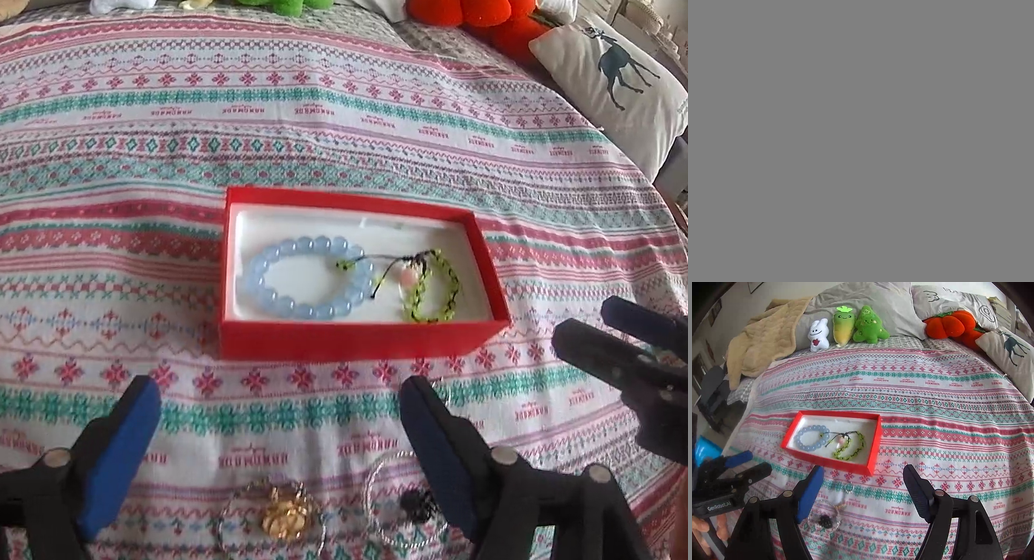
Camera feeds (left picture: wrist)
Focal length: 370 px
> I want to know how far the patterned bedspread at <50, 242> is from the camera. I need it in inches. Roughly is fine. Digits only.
8
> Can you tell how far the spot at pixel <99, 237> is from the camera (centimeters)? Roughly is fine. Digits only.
21
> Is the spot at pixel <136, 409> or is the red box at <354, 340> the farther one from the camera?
red box at <354, 340>
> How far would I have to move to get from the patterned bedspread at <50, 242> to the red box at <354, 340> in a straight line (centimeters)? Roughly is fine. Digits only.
21
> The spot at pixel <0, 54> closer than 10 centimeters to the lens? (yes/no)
No.
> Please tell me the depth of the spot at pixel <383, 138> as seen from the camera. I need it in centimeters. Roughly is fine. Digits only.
37
